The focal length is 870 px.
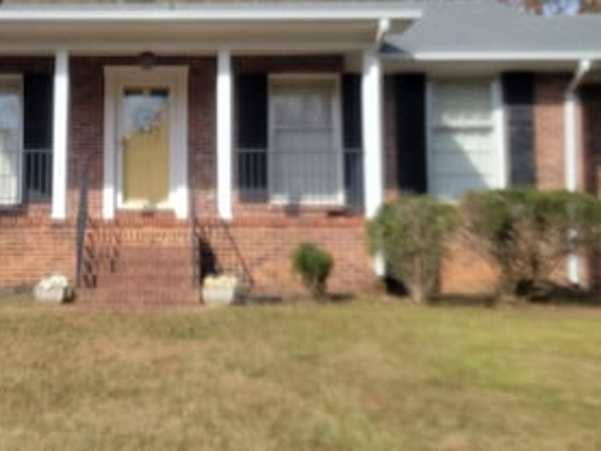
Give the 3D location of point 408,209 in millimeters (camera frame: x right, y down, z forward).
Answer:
(1210, -203, 10465)

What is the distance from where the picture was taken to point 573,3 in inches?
1245

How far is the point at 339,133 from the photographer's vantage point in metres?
12.9

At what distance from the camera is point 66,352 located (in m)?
7.09

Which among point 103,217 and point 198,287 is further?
point 103,217

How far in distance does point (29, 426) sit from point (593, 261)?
32.4ft

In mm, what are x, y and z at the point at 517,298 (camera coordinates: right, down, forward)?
(2460, 818, 10896)

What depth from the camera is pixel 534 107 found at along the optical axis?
1322cm

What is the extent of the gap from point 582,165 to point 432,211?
3.91 metres

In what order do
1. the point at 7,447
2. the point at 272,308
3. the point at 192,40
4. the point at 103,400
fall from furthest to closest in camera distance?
1. the point at 192,40
2. the point at 272,308
3. the point at 103,400
4. the point at 7,447

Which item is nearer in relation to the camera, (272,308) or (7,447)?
(7,447)

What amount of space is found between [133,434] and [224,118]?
6800 millimetres

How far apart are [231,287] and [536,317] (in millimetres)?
3196

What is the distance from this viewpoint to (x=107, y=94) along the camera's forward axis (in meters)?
12.4

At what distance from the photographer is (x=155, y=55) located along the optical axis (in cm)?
1198

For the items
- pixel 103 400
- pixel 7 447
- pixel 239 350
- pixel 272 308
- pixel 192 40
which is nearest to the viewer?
pixel 7 447

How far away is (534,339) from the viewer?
837 cm

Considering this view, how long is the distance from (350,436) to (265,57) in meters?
8.09

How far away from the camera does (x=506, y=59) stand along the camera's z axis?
41.6 feet

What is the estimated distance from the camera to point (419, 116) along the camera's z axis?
42.4ft

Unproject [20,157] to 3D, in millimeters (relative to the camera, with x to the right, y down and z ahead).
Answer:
(-4054, -978, 12248)

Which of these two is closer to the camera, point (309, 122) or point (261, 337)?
point (261, 337)

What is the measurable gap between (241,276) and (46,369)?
14.5 feet
